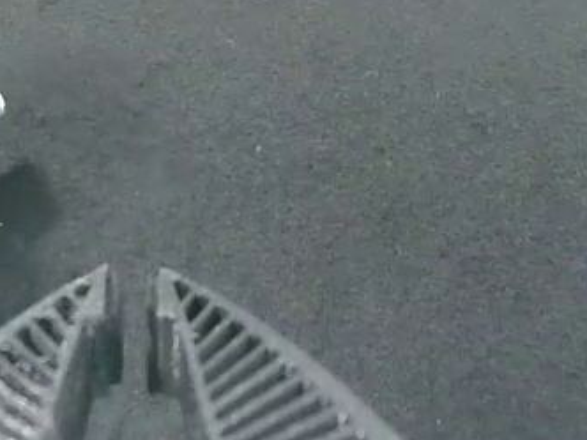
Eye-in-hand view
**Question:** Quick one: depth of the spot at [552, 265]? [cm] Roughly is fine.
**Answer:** 25 cm

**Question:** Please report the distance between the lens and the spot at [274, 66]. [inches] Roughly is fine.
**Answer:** 12 in

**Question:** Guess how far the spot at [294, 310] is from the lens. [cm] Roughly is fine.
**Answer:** 24 cm

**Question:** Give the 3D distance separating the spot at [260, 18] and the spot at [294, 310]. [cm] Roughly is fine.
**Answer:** 13 cm

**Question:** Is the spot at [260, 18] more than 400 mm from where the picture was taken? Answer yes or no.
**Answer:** no

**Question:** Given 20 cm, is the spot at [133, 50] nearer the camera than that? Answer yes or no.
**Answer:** no

